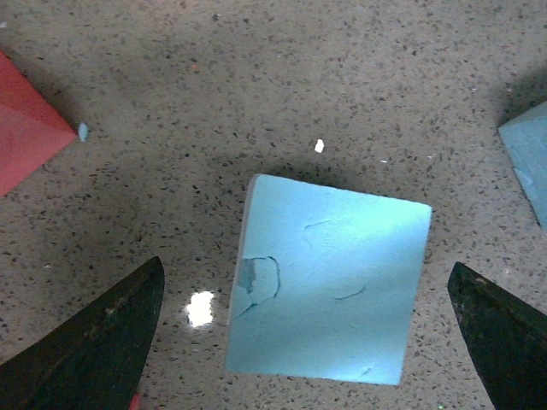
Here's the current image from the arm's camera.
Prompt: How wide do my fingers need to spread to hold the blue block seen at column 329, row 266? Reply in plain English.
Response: About 5.6 cm, judging by the image.

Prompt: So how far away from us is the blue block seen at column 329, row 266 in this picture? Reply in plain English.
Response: Around 10.5 cm.

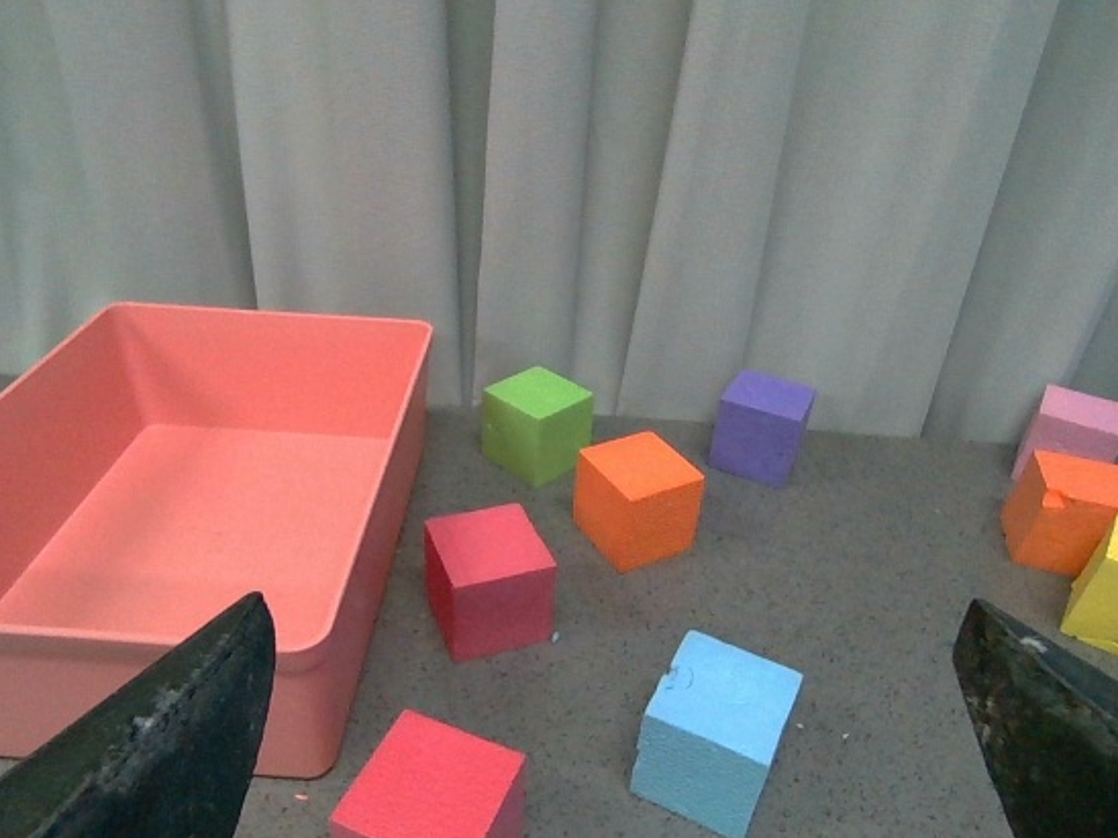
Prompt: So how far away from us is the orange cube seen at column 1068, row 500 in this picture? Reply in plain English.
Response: Around 53.1 cm.

